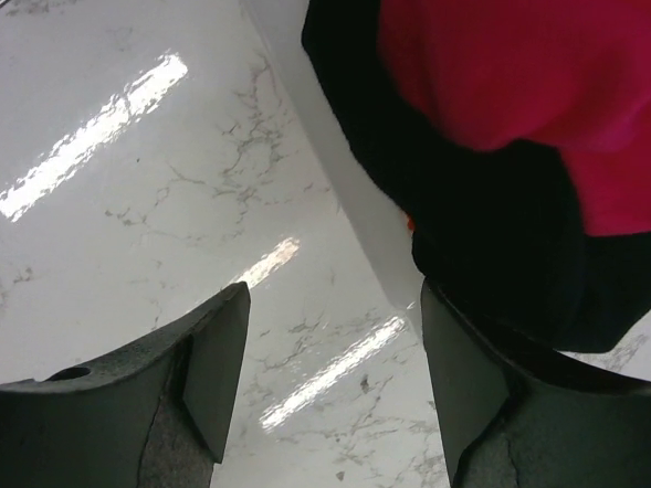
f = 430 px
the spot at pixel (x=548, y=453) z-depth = 2.4 inches
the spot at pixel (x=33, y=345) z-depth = 9.6 inches
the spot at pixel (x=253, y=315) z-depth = 10.5 inches
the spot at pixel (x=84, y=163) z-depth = 8.4 inches
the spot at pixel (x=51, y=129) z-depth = 8.1 inches
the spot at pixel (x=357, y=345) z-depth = 11.5 inches
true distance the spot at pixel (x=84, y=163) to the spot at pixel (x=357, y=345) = 7.6 inches
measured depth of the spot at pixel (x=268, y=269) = 10.1 inches
